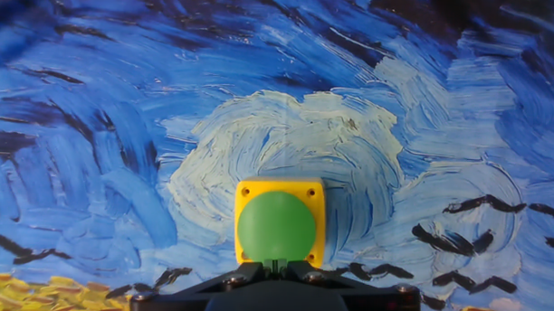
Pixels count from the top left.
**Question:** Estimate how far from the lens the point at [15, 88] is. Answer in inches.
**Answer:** Approx. 16.4 in.

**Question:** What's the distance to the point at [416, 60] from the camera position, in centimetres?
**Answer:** Approx. 36.6 cm.

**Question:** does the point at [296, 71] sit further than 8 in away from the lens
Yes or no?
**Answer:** Yes.

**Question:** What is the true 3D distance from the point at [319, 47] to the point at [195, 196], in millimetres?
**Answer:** Approx. 184 mm.

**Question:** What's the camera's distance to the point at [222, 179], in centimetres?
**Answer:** Approx. 39.2 cm.

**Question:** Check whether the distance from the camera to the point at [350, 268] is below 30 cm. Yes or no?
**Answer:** No.

